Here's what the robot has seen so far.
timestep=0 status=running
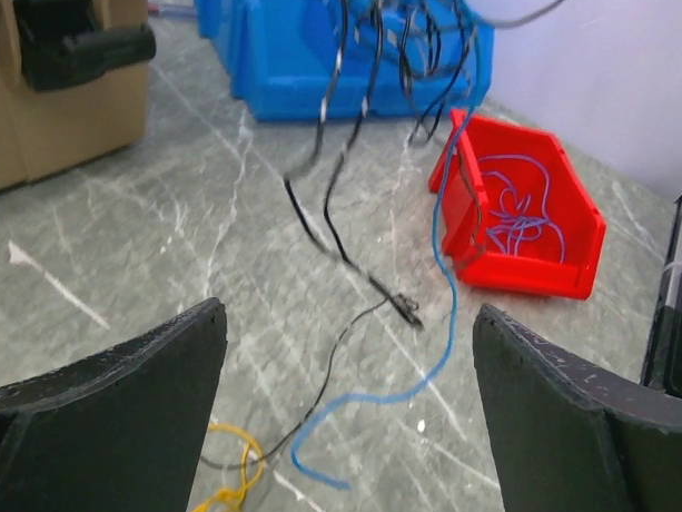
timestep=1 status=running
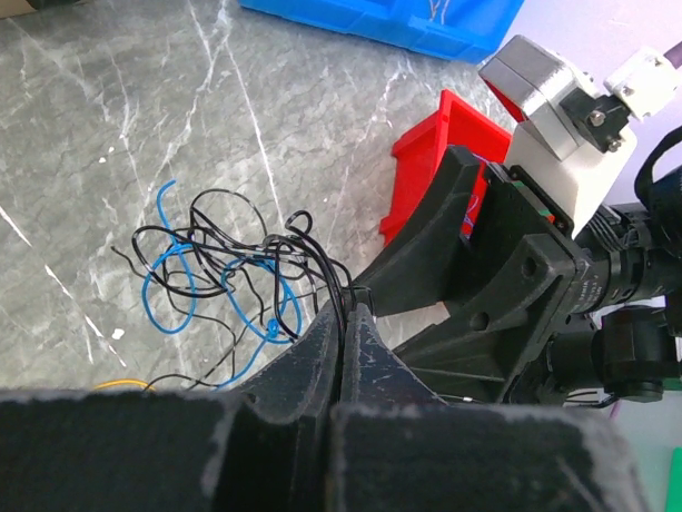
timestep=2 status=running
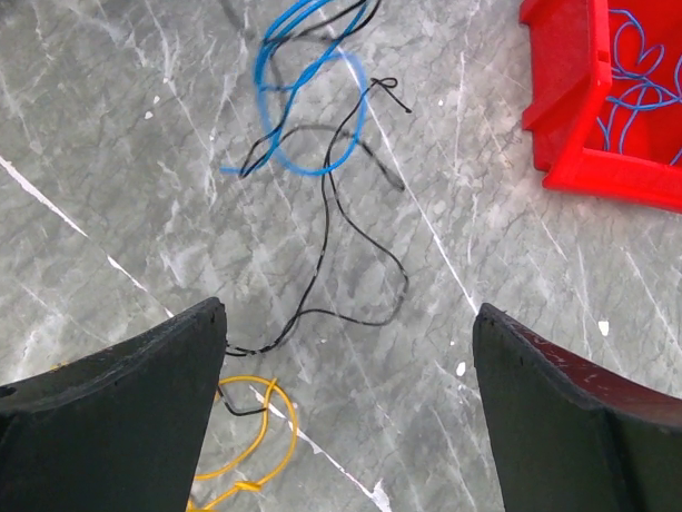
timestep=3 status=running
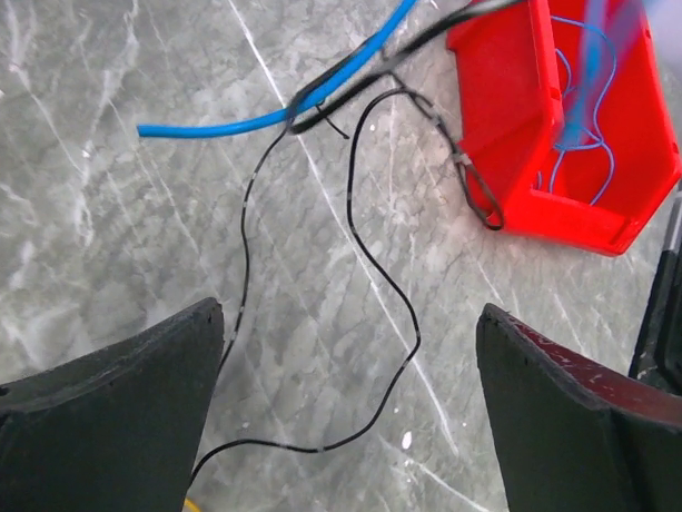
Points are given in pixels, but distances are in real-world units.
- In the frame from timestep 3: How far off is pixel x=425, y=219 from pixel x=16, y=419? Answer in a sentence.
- That's roughly 23.8 cm.
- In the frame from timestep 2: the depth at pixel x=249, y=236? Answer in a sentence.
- Pixel x=249, y=236 sits about 26.8 cm away.
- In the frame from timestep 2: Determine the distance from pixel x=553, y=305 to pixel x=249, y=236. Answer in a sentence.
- They're about 19.2 cm apart.
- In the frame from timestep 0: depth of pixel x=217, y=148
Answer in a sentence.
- The camera is 46.4 cm from pixel x=217, y=148.
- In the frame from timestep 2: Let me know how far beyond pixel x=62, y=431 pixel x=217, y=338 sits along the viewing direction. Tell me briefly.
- Roughly 6.9 cm.
